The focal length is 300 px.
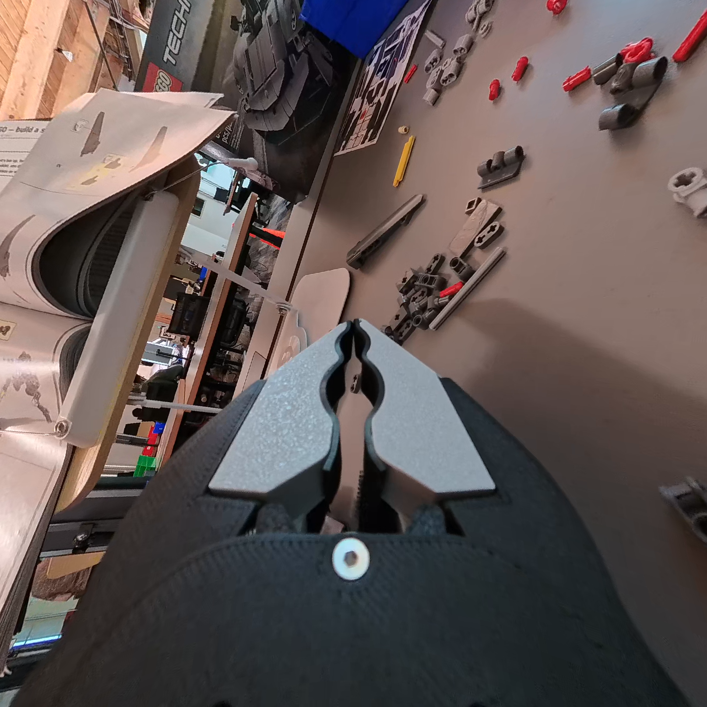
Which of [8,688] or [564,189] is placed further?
[8,688]

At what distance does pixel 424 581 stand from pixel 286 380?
6.4 cm

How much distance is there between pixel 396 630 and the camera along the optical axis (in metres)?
0.04

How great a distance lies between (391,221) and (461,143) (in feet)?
0.22

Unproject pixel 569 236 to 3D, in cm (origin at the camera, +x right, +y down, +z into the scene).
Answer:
(9.3, -5.0, 12.8)

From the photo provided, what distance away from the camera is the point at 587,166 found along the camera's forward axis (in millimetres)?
129

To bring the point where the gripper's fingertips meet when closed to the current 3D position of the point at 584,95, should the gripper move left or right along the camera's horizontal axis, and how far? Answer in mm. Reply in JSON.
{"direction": "right", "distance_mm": 108}

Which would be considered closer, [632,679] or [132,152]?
[632,679]

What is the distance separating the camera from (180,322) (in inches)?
116.40

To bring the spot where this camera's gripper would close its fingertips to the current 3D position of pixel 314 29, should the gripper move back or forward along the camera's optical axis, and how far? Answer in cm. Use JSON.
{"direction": "forward", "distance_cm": 29.8}

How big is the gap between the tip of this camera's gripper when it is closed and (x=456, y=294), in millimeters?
63

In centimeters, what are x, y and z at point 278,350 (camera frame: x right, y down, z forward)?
(-10.5, -0.4, 41.6)

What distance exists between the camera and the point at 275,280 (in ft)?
1.86

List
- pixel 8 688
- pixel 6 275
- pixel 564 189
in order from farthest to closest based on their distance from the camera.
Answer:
pixel 8 688 > pixel 6 275 > pixel 564 189

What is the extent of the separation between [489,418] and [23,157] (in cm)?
50.1

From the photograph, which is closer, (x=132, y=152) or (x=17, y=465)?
(x=17, y=465)

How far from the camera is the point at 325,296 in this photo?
1.084 ft

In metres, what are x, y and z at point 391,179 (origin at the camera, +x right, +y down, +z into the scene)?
(0.036, -0.163, 0.278)

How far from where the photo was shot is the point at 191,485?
0.06 m

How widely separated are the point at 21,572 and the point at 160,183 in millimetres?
309

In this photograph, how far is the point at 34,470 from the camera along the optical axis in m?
0.23

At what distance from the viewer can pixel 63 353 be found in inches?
8.43

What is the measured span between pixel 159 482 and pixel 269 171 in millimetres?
550

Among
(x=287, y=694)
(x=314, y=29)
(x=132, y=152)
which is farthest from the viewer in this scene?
(x=314, y=29)

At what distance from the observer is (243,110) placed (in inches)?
17.72

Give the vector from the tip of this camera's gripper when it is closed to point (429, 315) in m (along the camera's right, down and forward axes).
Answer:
(0.046, -0.007, 0.028)

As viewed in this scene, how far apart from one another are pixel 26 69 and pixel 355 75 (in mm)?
6059
